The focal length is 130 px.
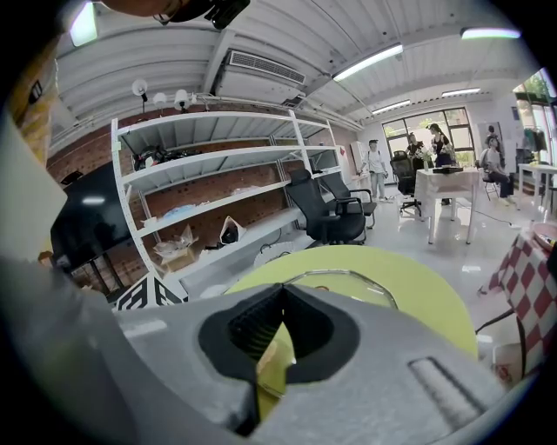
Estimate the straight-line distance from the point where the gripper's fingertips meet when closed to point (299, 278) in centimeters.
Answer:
28.9

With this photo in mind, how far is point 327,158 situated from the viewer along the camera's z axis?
2.492 metres

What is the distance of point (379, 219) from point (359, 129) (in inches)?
173.63

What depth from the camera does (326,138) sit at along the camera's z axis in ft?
9.488

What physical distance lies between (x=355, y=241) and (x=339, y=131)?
3.962m

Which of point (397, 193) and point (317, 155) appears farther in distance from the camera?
point (397, 193)

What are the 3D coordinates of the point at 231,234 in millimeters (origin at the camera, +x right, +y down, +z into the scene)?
(-527, 181, 1306)

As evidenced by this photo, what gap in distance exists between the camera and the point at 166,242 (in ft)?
2.923

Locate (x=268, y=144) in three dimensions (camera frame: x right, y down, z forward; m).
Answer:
(-0.230, -1.227, 2.074)

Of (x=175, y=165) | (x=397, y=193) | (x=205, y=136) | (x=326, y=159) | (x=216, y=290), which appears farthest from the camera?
(x=397, y=193)

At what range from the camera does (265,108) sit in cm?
202.0

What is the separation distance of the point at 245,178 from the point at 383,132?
18.635 ft

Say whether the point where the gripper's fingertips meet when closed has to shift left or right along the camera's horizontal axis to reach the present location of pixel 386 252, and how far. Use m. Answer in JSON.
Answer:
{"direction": "right", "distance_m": 0.327}

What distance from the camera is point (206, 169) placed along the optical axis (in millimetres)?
1396

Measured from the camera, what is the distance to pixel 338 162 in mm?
2302

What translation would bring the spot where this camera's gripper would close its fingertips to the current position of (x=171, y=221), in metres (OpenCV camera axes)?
(-0.840, -0.019, 0.726)

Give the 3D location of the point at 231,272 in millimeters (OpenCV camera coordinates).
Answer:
(-640, 702, 1524)

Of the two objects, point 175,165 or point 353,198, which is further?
point 353,198

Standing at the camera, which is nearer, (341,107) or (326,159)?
(326,159)

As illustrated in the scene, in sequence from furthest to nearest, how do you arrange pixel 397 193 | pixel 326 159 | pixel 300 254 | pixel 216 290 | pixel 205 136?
pixel 397 193 → pixel 326 159 → pixel 205 136 → pixel 216 290 → pixel 300 254

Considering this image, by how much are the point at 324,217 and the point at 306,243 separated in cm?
77.4

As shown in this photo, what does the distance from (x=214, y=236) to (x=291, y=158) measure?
187.7 cm

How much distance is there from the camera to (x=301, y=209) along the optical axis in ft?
4.432

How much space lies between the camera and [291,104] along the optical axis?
2169 mm

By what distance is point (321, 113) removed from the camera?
8.927ft

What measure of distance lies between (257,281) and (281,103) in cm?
292.7

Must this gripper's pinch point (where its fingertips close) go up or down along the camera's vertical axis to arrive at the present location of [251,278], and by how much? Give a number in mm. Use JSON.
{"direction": "down", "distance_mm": 162}
